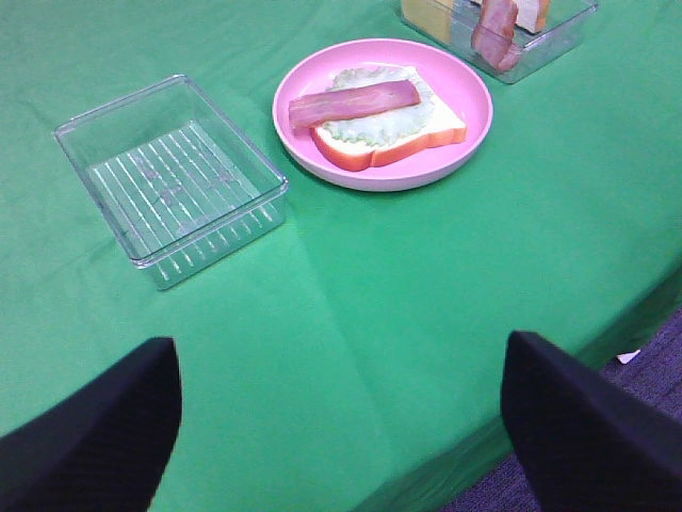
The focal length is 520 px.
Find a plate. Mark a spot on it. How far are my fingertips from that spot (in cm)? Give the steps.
Where the fingertips would meet: pixel (338, 371), depth ≈ 12.1 cm
Plate: pixel (455, 82), depth ≈ 54.4 cm
Forward = object depth − fingertip depth = 54.4 − 12.1 = 42.3 cm
Right of the fingertips ≈ 12.0 cm
Down from the fingertips ≈ -18.6 cm
Distance = √(forward² + right² + down²) = √(42.3² + 12.0² + (-18.6)²) = 47.7 cm
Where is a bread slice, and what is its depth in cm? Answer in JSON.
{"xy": [443, 128], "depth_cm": 49.5}
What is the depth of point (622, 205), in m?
0.464
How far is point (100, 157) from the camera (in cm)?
51.2
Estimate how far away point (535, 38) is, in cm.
54.6
